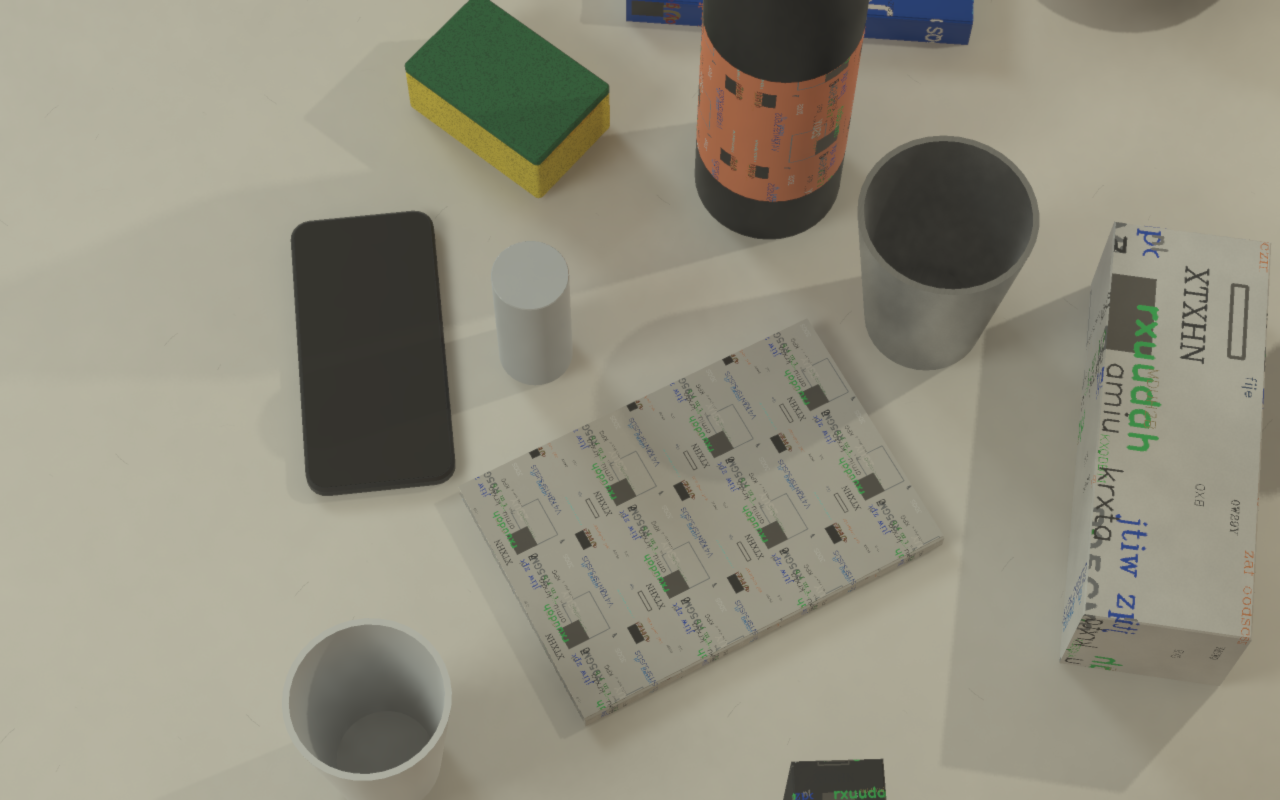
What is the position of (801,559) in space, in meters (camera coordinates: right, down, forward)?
(0.077, 0.077, 1.176)

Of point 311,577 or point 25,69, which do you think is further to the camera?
point 25,69

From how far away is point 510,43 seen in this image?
4.139 feet

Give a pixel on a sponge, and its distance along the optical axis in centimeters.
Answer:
[508, 95], 124.8 centimeters

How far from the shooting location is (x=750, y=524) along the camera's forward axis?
118.4cm

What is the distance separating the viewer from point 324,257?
1245 mm

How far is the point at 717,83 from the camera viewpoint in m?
1.153

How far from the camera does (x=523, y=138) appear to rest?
48.73 inches

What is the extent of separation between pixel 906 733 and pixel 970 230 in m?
0.251

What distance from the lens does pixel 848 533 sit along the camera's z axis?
118.2 cm

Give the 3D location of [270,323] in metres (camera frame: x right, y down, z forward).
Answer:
(-0.187, -0.039, 1.239)

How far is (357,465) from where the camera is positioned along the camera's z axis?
1.197m

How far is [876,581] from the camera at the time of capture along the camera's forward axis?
3.878ft

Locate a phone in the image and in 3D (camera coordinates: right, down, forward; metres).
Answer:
[371,354], at (-0.134, -0.023, 1.222)

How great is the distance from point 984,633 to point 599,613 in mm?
184

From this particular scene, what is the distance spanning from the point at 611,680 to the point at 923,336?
0.223 meters

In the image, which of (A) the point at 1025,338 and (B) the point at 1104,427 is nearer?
(B) the point at 1104,427

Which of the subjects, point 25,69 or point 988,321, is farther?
point 25,69

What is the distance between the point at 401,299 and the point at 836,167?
8.99 inches
